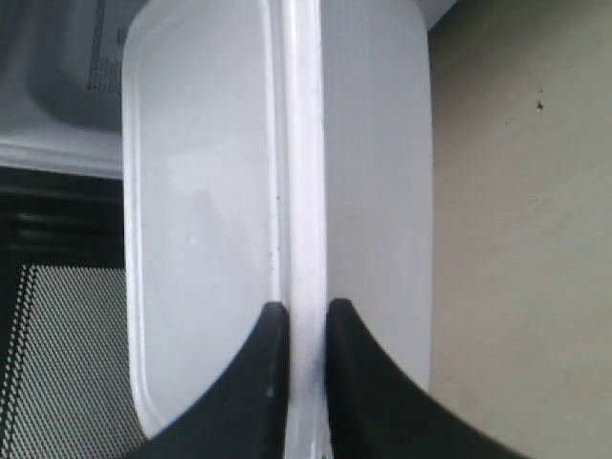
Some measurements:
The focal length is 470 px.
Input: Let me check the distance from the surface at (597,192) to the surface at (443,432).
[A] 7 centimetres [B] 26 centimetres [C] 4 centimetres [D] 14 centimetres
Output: [D]
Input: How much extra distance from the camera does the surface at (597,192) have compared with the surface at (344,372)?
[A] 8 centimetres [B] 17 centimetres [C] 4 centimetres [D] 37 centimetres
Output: [A]
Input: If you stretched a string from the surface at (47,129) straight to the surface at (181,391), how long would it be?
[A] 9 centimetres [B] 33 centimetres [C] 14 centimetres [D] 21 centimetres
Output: [D]
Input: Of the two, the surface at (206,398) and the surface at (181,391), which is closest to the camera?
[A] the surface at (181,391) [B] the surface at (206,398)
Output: [B]
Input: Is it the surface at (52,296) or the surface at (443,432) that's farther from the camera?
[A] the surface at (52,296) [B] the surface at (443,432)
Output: [A]
